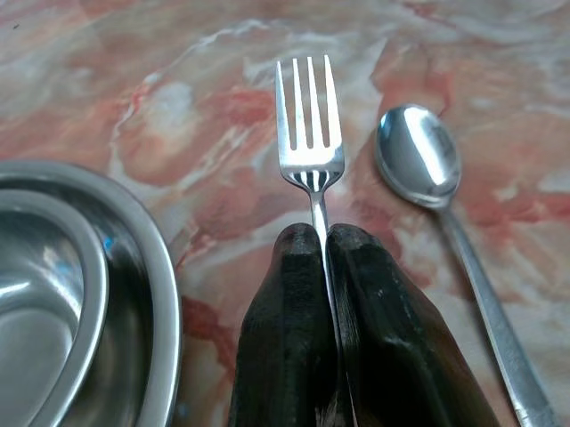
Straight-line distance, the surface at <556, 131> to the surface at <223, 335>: 8 in.
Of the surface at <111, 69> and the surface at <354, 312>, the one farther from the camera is the surface at <111, 69>.
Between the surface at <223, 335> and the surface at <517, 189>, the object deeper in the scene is the surface at <517, 189>.
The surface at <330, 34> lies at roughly 11 in from the camera.
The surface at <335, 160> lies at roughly 5 in from the camera.
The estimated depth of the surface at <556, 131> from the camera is 8 in.
